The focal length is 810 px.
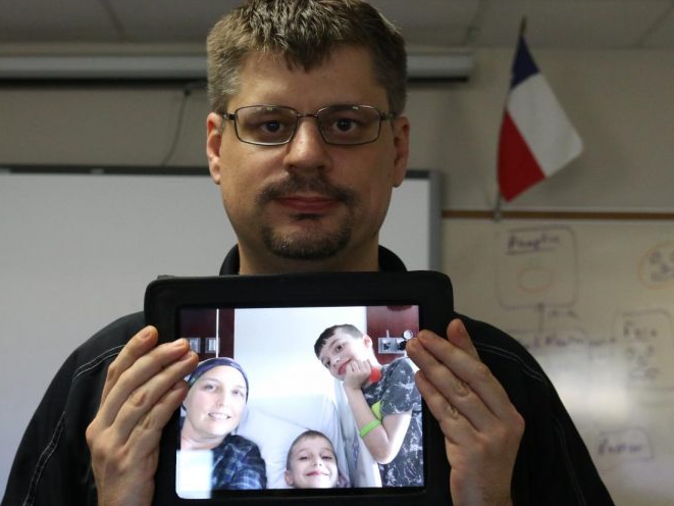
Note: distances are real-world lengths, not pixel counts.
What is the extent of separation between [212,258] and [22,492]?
84.2 inches

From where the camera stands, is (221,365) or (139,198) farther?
(139,198)

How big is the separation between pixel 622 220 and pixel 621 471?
0.94 m

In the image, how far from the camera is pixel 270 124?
0.88 metres

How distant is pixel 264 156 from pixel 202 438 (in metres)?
0.31

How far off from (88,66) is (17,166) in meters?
0.46

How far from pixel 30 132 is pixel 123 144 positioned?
1.20ft

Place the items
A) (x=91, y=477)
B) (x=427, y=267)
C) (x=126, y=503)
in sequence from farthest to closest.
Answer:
(x=427, y=267)
(x=91, y=477)
(x=126, y=503)

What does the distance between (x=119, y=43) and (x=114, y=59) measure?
0.51 feet

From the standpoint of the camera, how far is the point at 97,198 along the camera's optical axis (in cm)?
303

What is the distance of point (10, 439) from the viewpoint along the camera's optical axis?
9.60ft

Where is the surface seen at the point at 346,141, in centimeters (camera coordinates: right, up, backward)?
(1, 12, -88)

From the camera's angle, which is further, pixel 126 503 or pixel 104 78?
pixel 104 78

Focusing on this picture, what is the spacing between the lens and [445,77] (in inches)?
121

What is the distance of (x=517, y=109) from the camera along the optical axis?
301cm

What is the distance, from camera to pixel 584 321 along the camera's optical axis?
122 inches

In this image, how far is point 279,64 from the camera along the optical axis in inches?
34.9

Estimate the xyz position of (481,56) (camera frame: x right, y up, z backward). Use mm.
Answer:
(566, 769, -3213)

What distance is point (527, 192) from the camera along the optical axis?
3.16 m

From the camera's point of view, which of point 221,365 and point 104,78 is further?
point 104,78

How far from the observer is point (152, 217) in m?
3.02

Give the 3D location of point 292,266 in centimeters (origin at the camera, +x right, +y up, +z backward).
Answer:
(-5, -2, -90)

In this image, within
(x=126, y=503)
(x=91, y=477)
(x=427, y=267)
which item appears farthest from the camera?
(x=427, y=267)
